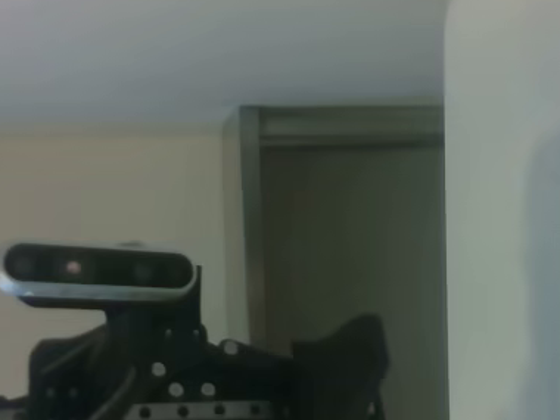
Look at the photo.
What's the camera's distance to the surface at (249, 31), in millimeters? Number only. 705
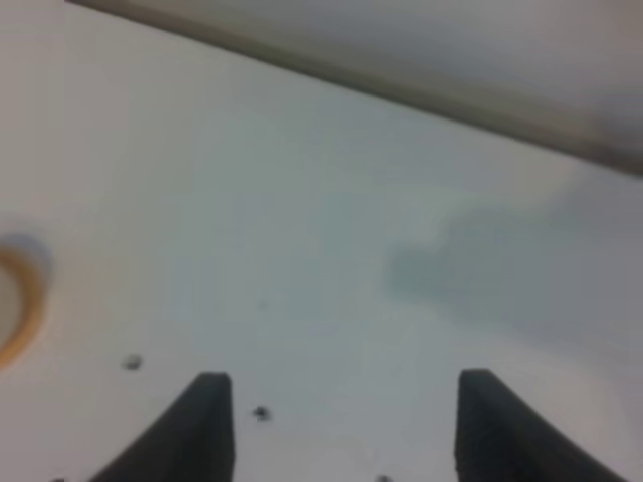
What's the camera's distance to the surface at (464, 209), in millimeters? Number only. 349
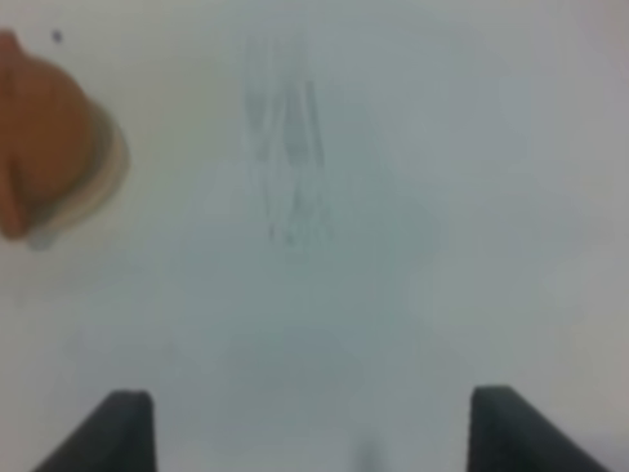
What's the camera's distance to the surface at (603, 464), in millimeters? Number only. 379
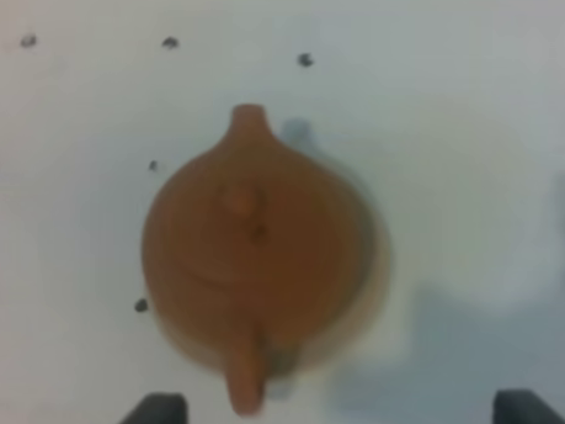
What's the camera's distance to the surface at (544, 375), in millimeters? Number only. 317
